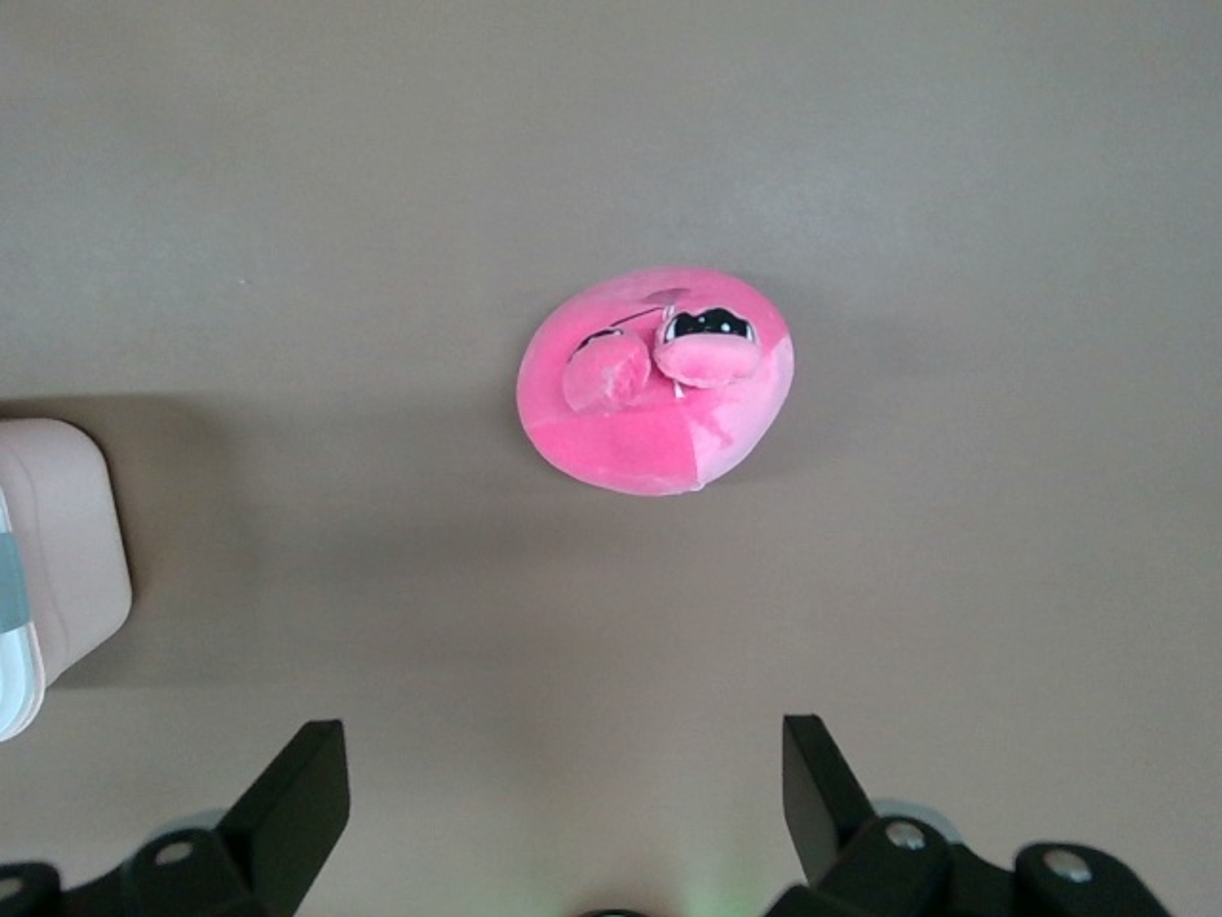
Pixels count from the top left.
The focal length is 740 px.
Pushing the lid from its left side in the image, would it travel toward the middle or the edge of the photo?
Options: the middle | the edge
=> the middle
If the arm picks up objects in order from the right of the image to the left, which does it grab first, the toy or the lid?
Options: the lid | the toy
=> the toy
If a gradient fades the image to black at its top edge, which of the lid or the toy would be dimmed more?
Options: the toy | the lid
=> the toy
